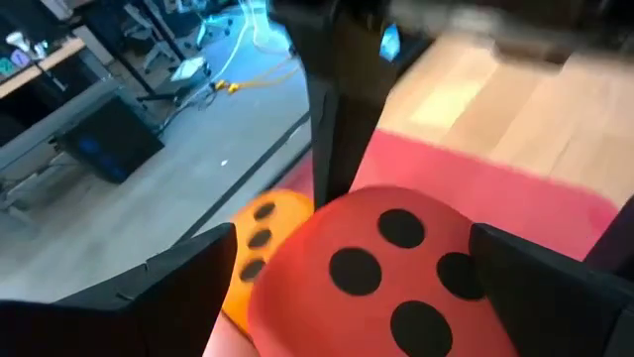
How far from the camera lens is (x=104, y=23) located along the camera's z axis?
272.6 centimetres

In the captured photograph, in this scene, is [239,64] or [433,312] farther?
[239,64]

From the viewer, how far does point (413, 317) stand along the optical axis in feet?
0.357

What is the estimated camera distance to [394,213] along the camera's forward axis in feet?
0.430

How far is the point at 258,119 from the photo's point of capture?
2.211 metres

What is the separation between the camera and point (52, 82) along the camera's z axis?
218.7 centimetres

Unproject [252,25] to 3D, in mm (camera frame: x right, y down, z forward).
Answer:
(-766, -1757, 3595)

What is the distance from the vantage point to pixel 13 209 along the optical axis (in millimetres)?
2411

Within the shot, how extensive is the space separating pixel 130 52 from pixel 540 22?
166.62 inches

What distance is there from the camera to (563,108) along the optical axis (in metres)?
0.289

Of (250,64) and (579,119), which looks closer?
(579,119)

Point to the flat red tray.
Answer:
(515,188)

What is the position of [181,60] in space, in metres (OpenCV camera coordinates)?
(-1.407, -1.224, 3.244)

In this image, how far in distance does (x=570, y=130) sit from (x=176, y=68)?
3570 millimetres

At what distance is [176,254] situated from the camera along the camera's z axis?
8.1 centimetres

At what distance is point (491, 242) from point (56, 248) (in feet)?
8.938

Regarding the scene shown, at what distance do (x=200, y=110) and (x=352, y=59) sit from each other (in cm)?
278.1

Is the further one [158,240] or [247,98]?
[247,98]
